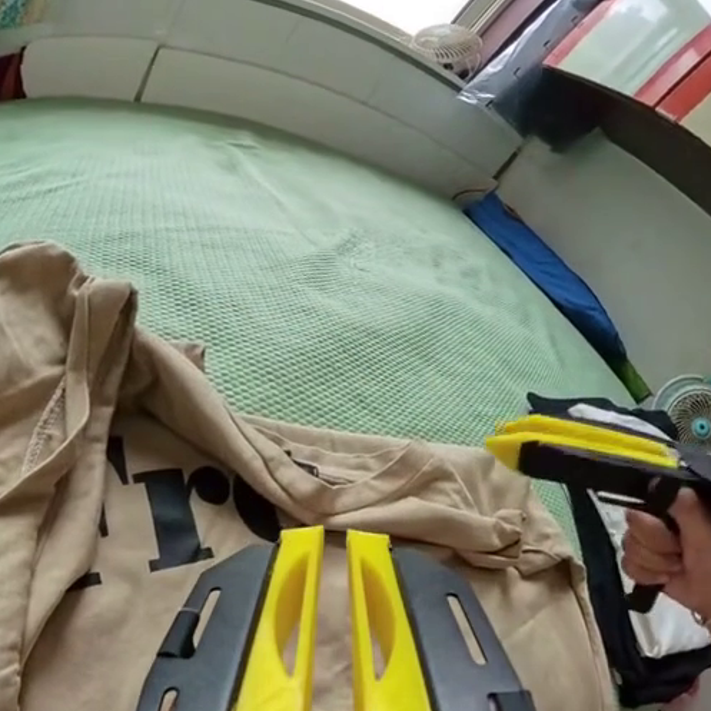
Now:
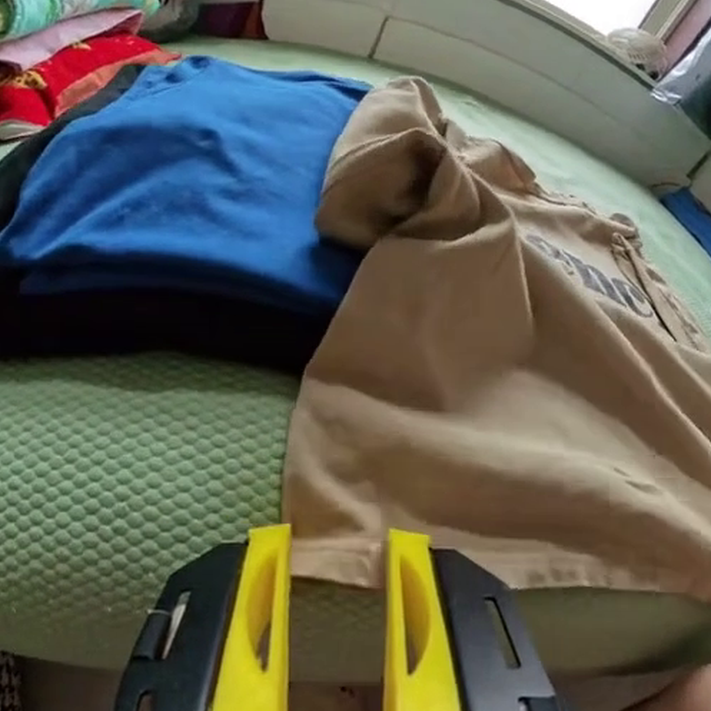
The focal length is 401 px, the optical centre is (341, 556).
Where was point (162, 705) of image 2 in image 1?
on the gripper
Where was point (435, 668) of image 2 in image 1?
moved
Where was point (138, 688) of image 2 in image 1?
on the gripper
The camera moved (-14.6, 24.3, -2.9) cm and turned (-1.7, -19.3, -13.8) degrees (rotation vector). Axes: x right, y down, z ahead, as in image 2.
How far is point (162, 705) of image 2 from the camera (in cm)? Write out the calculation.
Same point in image 1: it moves with the camera, so can't triangulate
Depth ≈ 7.2 cm
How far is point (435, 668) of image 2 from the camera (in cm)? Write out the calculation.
Same point in image 1: it moved, so can't triangulate
Depth ≈ 8.2 cm
